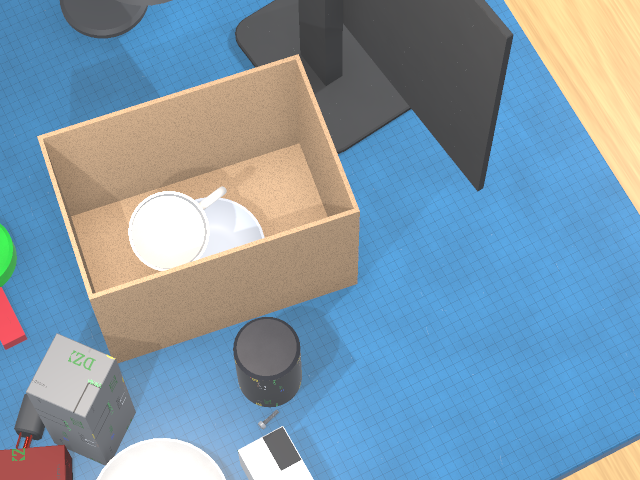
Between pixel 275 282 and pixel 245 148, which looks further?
pixel 245 148

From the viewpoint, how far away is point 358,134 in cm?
211.2

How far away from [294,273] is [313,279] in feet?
0.146

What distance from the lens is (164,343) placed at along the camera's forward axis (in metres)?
2.008

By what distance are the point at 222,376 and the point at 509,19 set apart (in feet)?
1.920

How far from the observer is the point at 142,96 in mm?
2145

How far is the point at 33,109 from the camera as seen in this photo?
84.22 inches

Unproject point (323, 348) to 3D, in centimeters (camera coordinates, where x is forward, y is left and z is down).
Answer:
(202.0, -0.4, 12.6)

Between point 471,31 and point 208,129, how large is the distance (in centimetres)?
42.6

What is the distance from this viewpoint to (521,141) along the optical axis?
2.117m

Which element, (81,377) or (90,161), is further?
(90,161)

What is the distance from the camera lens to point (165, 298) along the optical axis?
6.172 feet

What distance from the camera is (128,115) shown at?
1899mm

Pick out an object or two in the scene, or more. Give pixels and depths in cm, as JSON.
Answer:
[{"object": "charger", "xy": [28, 423], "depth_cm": 195.4}, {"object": "mug", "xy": [170, 229], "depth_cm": 202.3}]

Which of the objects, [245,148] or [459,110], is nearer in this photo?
[459,110]

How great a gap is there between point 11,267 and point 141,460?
0.931 feet

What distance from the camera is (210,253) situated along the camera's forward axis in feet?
6.752

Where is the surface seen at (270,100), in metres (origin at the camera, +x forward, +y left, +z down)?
(1.985, 0.057, -0.160)
